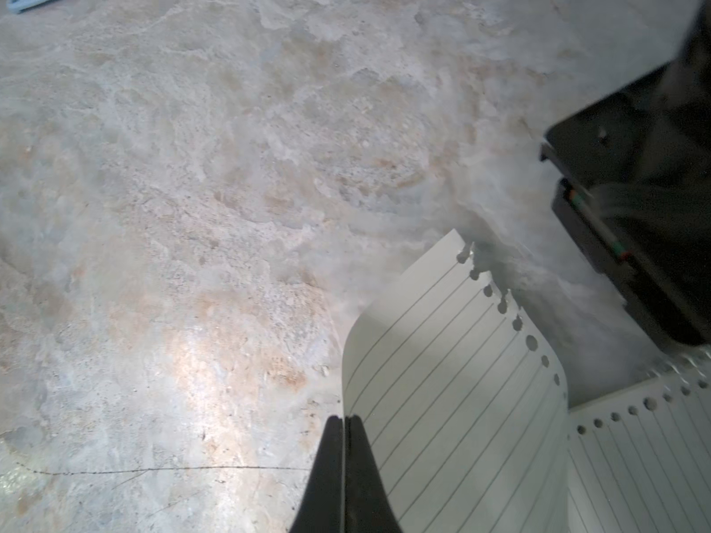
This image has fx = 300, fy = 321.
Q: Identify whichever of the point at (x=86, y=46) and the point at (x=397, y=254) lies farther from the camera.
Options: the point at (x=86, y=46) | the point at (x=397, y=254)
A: the point at (x=86, y=46)
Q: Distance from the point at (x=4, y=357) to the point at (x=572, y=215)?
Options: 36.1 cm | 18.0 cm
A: 36.1 cm
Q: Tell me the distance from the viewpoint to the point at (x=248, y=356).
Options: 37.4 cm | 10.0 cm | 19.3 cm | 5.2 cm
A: 19.3 cm
